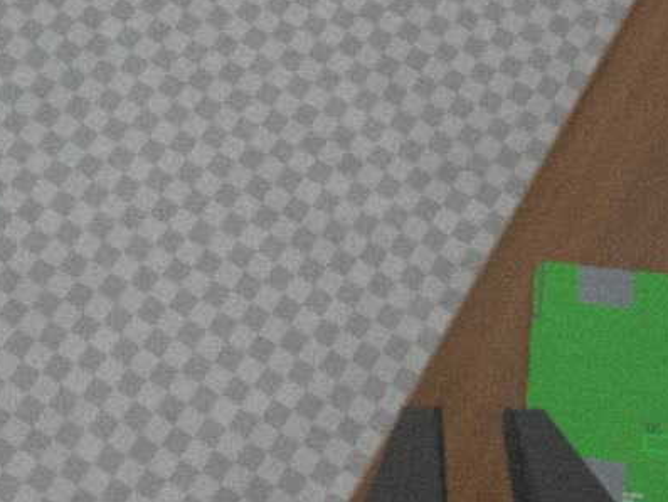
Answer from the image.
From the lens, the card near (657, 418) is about 16 centimeters away.
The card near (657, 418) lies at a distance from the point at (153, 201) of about 74 centimeters.
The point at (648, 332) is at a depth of 17 centimeters.
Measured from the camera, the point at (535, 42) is 85 centimeters away.
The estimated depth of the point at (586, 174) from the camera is 17 centimeters.
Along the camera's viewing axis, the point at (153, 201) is 84 centimeters out.
